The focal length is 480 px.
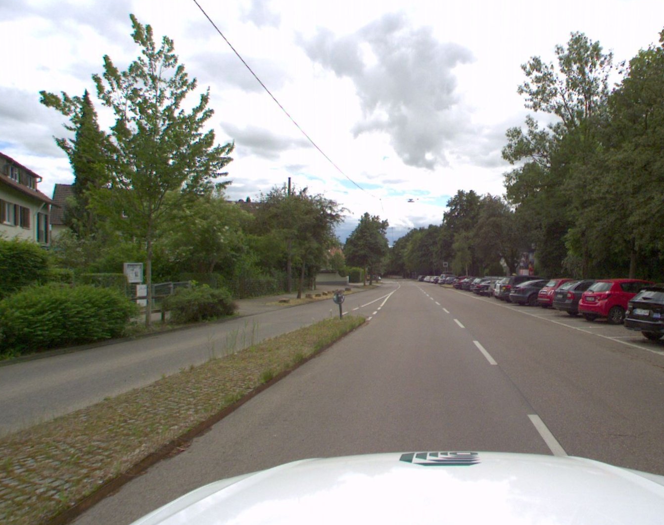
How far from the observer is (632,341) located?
34.5 feet

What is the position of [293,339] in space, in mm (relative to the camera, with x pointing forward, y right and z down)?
(11355, -733, 1737)

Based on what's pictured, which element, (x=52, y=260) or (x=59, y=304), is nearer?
(x=59, y=304)

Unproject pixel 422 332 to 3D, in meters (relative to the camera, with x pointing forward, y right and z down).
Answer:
(12.77, 2.54, 1.87)

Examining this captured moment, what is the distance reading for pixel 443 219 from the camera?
248 ft

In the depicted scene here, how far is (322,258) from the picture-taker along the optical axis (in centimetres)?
4919

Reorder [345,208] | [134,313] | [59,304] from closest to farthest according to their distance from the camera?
[59,304], [134,313], [345,208]

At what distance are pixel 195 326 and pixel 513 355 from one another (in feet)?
36.0

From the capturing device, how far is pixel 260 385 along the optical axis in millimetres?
6692

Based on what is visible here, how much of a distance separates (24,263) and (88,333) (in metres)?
5.05

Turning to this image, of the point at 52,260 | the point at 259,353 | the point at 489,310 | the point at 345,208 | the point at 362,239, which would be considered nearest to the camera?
the point at 259,353

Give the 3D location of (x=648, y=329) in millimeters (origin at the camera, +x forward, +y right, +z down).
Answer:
(9579, 7142, 1490)

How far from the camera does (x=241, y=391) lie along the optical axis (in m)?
6.30

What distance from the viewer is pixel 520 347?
31.1 feet

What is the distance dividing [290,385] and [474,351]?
13.0ft

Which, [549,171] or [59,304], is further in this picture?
[549,171]

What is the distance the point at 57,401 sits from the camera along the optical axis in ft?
23.1

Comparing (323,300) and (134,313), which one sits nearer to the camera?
(134,313)

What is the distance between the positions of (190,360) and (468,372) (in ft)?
17.6

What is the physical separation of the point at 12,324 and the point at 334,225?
22735 millimetres

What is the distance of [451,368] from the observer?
24.9ft

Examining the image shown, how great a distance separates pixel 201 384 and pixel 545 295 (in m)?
19.3

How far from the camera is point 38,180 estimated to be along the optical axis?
139ft
